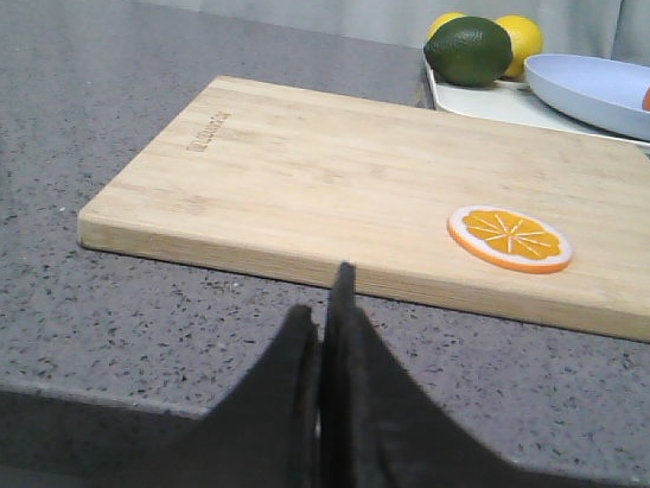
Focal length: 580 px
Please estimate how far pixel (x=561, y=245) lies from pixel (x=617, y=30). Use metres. approximately 0.568 m
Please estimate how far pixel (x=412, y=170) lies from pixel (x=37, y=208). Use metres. approximately 0.201 m
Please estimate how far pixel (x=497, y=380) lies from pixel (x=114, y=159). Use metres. approximately 0.243 m
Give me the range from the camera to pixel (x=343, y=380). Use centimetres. approximately 9.6 cm
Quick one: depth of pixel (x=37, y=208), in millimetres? approximately 282 mm
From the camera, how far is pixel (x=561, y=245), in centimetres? approximately 27.8 cm
